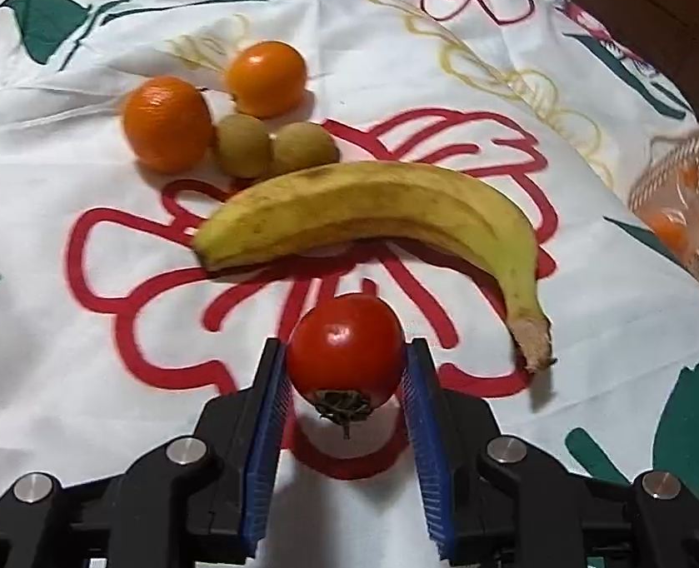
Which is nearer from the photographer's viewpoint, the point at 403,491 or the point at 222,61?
the point at 403,491

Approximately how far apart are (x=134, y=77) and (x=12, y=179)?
8.4cm

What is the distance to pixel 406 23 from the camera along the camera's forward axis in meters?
0.288

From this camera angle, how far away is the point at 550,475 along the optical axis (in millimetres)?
73

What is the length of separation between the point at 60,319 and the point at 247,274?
0.220 ft

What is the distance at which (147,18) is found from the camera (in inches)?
10.98

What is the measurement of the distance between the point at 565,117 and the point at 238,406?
0.392 metres

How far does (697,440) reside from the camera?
12.9 cm

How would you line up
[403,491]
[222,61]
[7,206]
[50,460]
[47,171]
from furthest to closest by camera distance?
[222,61]
[47,171]
[7,206]
[403,491]
[50,460]

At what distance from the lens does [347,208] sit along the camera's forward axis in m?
0.180

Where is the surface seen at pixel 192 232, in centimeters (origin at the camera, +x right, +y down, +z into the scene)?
(-5.8, -1.8, 18.5)

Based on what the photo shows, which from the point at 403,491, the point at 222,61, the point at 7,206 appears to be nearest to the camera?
the point at 403,491

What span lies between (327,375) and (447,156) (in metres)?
0.140

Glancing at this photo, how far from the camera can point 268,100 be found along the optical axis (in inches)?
9.16

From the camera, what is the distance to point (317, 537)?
0.399 feet

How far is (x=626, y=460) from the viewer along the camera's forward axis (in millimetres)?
133

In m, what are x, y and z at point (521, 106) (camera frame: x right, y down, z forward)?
(0.092, -0.093, 0.250)

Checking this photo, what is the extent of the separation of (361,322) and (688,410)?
11.4cm

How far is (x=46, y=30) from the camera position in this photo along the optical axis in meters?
0.325

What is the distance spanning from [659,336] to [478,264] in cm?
7.1

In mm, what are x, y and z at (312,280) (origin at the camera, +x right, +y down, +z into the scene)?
(-13, -1, 183)

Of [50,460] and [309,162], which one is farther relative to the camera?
[309,162]

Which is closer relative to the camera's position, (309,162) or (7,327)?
(7,327)
